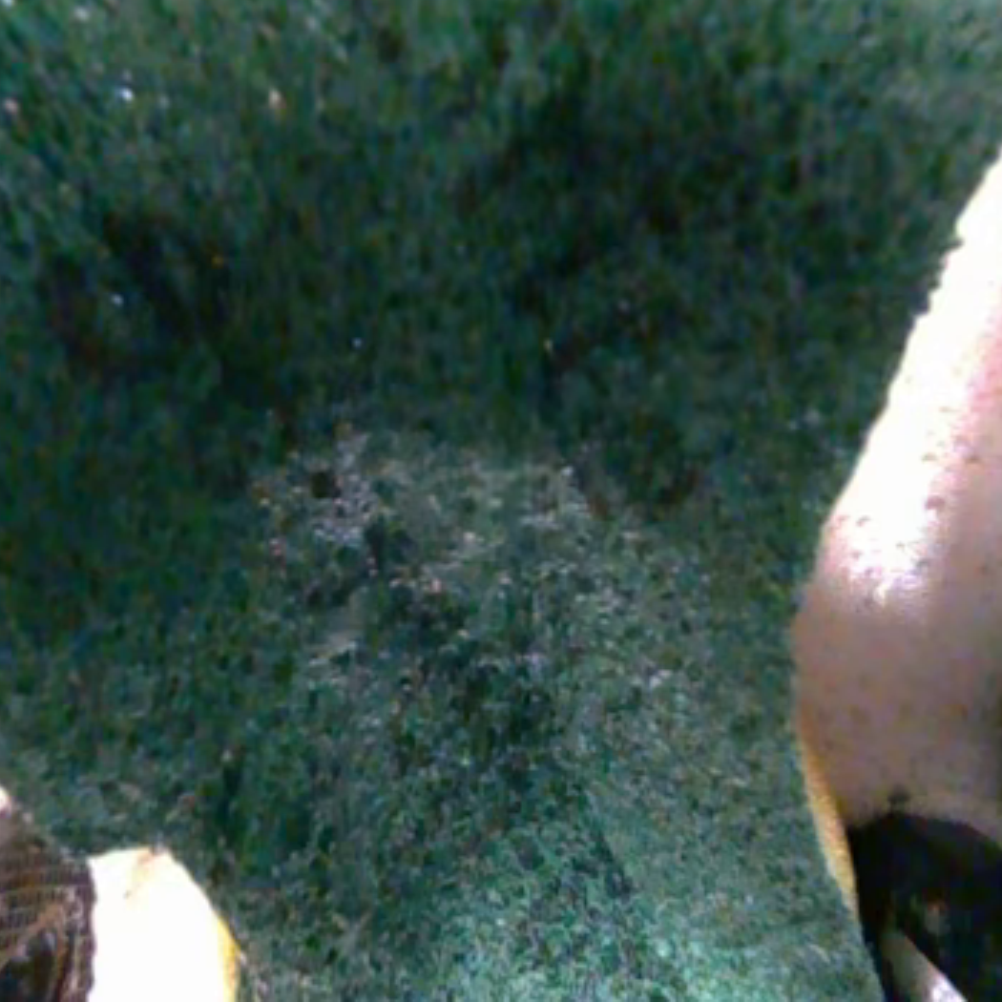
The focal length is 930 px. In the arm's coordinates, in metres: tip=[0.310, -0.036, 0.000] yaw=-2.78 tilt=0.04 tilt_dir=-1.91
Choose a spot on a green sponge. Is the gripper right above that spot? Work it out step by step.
Green sponge: pixel (453, 227)
Where the gripper would land: (462, 818)
Error right in the image ≈ -0.001 m
Error up in the image ≈ 0.060 m
Image right, in the arm's axes = (cos(yaw), sin(yaw)) = (cos(-2.78), sin(-2.78)) = (-0.935, -0.354)
Image up, in the arm's axes = (-sin(yaw), cos(yaw)) = (0.354, -0.935)
Move = error right × image right + error up × image up = -0.001 × (-0.935, -0.354) + 0.060 × (0.354, -0.935) = (0.022, -0.056) m
Target = tip + move = (0.310, -0.036) + (0.022, -0.056) = (0.332, -0.092) m
Length of the move = √(0.022² + (-0.056)²) = 0.060 m
Lined up (within 0.02 m)? 0.060 ≥ 0.02, so no
